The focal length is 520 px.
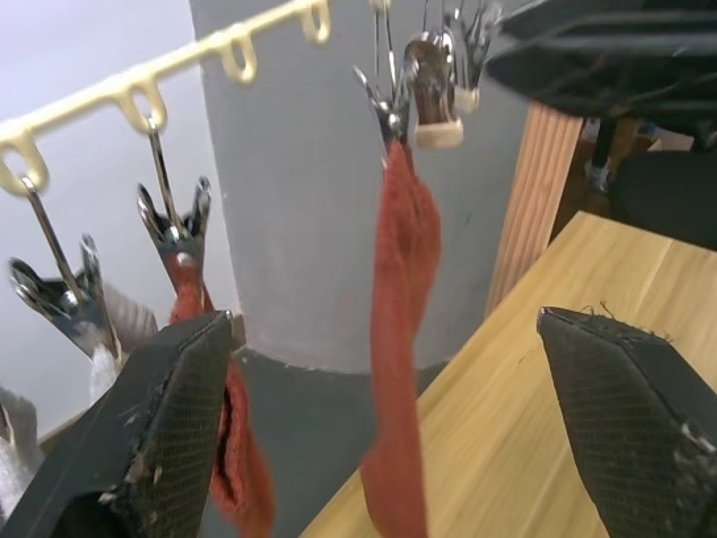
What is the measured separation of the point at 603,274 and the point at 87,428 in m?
0.491

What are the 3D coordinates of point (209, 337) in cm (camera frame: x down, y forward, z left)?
(1.2, 9.1, 2.7)

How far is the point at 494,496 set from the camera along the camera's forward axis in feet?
0.977

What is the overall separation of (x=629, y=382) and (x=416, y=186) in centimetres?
12.2

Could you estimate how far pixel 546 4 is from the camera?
137 mm

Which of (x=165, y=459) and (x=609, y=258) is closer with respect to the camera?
(x=165, y=459)

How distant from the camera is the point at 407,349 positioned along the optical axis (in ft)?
0.618

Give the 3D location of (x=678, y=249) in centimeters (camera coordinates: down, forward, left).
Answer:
(-2.0, 52.1, -32.0)

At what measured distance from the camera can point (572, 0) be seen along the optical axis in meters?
0.133

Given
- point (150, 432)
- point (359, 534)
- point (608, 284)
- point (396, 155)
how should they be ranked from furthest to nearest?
point (608, 284), point (359, 534), point (396, 155), point (150, 432)

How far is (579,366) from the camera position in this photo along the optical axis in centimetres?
9.0

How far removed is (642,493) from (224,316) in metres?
0.076

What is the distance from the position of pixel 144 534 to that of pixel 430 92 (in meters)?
0.156

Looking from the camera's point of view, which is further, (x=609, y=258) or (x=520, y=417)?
(x=609, y=258)

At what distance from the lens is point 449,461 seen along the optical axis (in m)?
0.317

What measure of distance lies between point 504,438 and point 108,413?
1.003ft

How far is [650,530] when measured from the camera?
0.070m

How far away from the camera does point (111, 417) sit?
6.4cm

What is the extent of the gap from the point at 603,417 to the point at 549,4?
108 millimetres

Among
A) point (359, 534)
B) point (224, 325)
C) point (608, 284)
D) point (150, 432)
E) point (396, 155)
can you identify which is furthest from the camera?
point (608, 284)

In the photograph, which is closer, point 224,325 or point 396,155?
point 224,325

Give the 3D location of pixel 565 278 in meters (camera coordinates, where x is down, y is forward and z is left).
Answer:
(0.008, 0.475, -0.188)

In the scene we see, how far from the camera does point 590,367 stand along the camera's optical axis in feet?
0.282
